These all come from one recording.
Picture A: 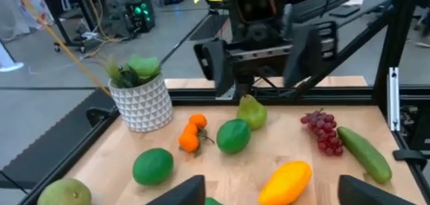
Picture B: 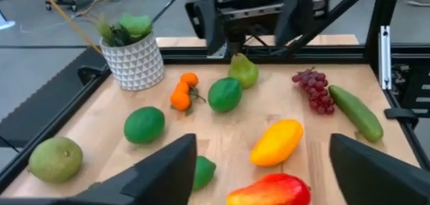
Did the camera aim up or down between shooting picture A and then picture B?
down
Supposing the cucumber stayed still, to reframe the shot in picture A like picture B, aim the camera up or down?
down
